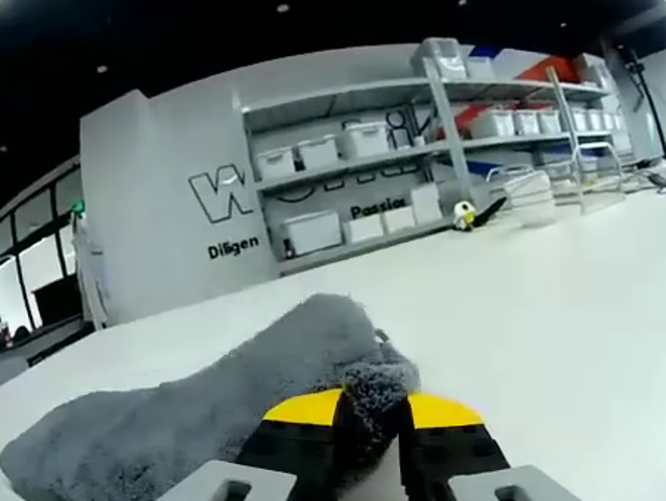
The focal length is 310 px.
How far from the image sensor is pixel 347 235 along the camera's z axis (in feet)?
7.450

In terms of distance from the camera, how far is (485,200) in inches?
79.77

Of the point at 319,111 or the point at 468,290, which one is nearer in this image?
the point at 468,290

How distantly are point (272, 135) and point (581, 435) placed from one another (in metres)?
2.803

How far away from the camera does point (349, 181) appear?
2.696m

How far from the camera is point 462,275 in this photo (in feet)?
1.473

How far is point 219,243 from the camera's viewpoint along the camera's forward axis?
101.80 inches

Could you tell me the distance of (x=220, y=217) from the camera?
257.9 centimetres

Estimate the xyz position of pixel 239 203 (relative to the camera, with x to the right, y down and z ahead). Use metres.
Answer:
(-0.807, -0.403, 2.597)

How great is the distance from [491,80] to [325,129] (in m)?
1.567

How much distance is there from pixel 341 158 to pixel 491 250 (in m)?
1.890

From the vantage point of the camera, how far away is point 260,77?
2.574 metres

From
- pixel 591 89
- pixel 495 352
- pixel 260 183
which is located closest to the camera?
pixel 495 352

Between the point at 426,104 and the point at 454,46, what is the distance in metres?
0.685

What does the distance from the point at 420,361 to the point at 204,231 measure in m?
2.621

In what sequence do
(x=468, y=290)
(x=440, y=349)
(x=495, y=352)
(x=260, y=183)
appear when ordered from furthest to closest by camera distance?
(x=260, y=183) → (x=468, y=290) → (x=440, y=349) → (x=495, y=352)

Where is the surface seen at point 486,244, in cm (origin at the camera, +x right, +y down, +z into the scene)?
(33.0, -1.3, 61.8)

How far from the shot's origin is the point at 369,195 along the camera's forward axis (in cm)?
272.9

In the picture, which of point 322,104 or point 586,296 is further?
point 322,104

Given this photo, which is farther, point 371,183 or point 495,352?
point 371,183

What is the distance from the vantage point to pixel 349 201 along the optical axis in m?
2.709

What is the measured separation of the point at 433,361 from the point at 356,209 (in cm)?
253.5

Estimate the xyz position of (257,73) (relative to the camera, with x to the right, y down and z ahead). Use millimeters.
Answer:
(-756, -1667, 2566)
